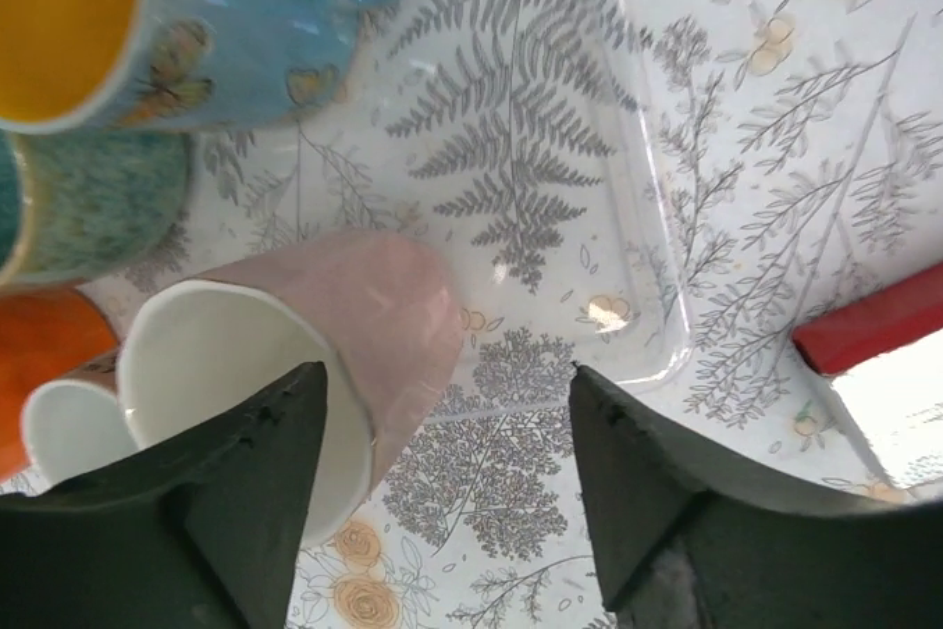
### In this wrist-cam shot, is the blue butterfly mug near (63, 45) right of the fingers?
no

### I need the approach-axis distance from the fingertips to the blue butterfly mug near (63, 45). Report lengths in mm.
97

